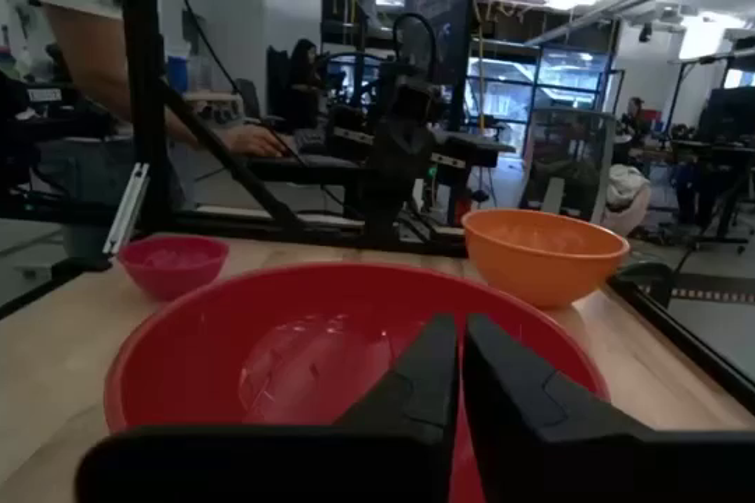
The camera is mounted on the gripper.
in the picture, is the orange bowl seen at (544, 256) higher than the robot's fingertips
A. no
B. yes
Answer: B. yes
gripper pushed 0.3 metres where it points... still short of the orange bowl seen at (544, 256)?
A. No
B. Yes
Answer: B. Yes
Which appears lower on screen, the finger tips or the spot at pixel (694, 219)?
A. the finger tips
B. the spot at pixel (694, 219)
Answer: A. the finger tips
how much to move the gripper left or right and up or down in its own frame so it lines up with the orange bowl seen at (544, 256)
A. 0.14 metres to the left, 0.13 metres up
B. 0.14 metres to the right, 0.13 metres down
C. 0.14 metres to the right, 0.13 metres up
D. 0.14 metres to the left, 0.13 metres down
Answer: B. 0.14 metres to the right, 0.13 metres down
